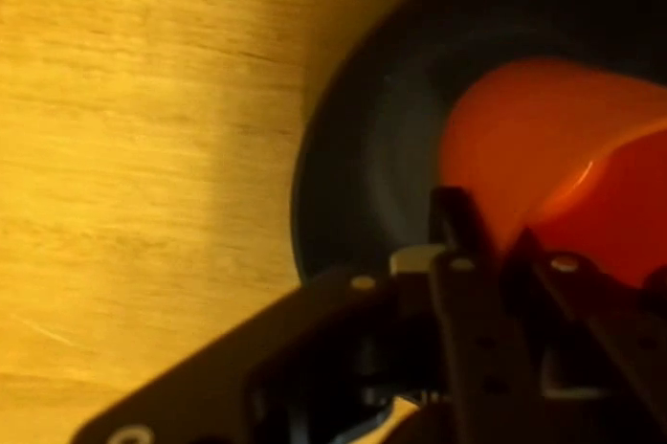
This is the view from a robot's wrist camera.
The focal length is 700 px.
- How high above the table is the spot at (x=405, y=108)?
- It's 2.0 cm up.
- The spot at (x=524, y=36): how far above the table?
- It's 2.0 cm up.
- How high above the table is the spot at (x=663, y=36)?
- It's 3.6 cm up.
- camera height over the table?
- It's 26.5 cm up.
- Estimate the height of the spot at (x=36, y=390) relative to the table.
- Its height is 0.0 cm.
